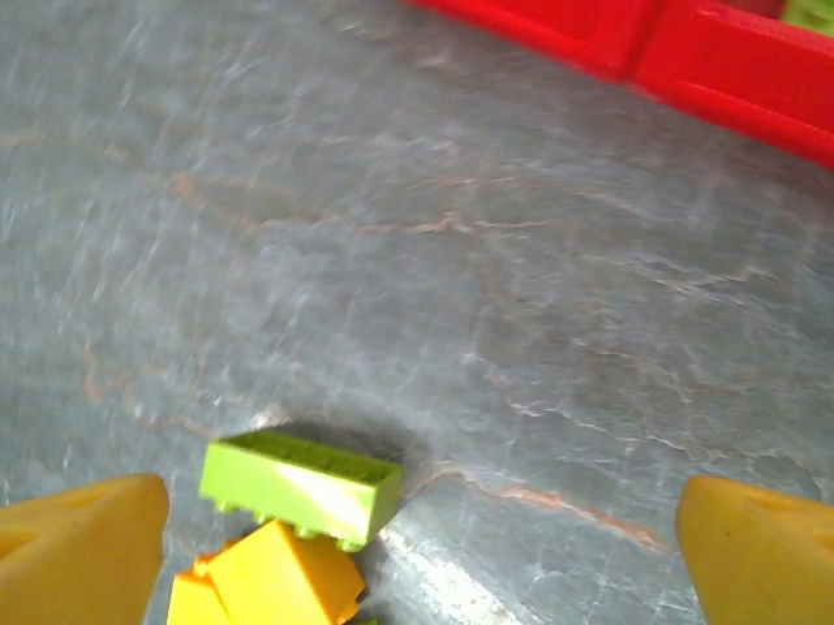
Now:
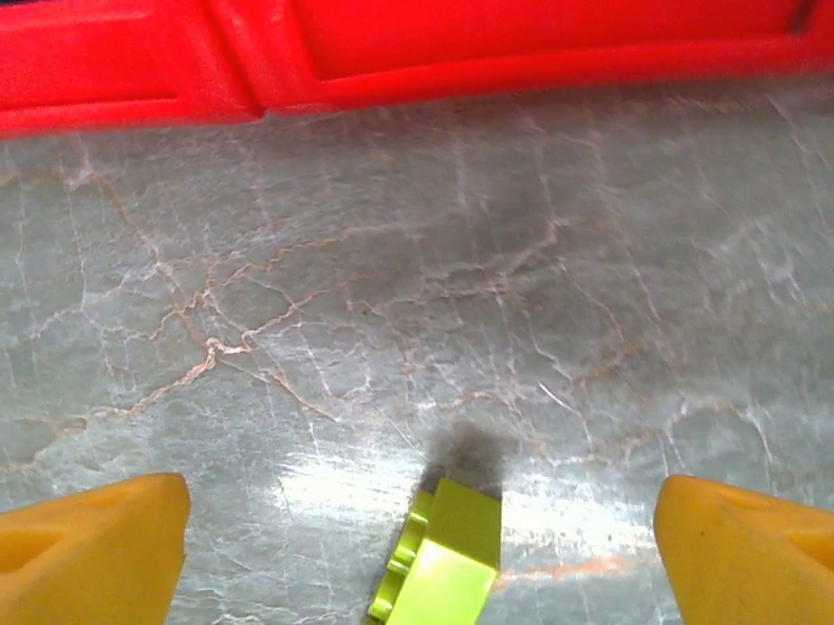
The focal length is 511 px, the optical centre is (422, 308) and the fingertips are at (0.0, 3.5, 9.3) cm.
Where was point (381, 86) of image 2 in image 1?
[716, 106]
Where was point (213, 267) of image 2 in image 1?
[485, 167]
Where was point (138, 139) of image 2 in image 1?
[493, 59]
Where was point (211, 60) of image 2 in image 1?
[628, 29]
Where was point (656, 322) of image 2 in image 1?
[787, 377]
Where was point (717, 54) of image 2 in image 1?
out of view
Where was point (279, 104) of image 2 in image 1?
[639, 82]
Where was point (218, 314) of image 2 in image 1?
[468, 198]
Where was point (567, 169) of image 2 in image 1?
[782, 239]
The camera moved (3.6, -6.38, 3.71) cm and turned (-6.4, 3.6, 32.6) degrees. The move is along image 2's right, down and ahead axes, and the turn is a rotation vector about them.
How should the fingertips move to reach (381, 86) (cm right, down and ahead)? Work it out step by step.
In image 1: (716, 106)
Lens distortion: small
With the camera's turn undone = (716, 106) rotated by (6.4, -3.6, -32.6) degrees = (519, -81)
Shift in y = -81 − 86 = -167 px
Pixels from centre = -81 − 308 = -389 px
Depth = (focal length × move down − pixels from centre × move ahead) / shift = (511 × (-6.38) − (-389) × 3.71) / (-167) = (-3260.18 − (-1443.19)) / (-167) = -1816.99 / (-167) = 10.9 cm
Right of the camera = (x − centre x) × depth / focal length = (381 − 422) × 10.9 / 511 = -0.9 cm
Down from the camera = (y − centre y) × depth / focal length = (86 − 308) × 10.9 / 511 = -4.7 cm
Offset = (right, down, depth) − fingertips = (-0.9, -4.7, 10.9) − (0.0, 3.5, 9.3) = (-0.9, -8.2, 1.6) cm
Is that point where the fingertips would close? no
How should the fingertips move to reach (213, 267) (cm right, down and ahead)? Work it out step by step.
In image 1: (485, 167)
Lens distortion: small
With the camera's turn undone = (485, 167) rotated by (6.4, -3.6, -32.6) degrees = (351, 103)
Shift in y = 103 − 267 = -164 px
Pixels from centre = 103 − 308 = -205 px
Depth = (focal length × move down − pixels from centre × move ahead) / shift = (511 × (-6.38) − (-205) × 3.71) / (-164) = (-3260.18 − (-760.55)) / (-164) = -2499.63 / (-164) = 15.2 cm
Right of the camera = (x − centre x) × depth / focal length = (213 − 422) × 15.2 / 511 = -6.2 cm
Down from the camera = (y − centre y) × depth / focal length = (267 − 308) × 15.2 / 511 = -1.2 cm
Offset = (right, down, depth) − fingertips = (-6.2, -1.2, 15.2) − (0.0, 3.5, 9.3) = (-6.2, -4.7, 5.9) cm
Is that point where the fingertips would close? no
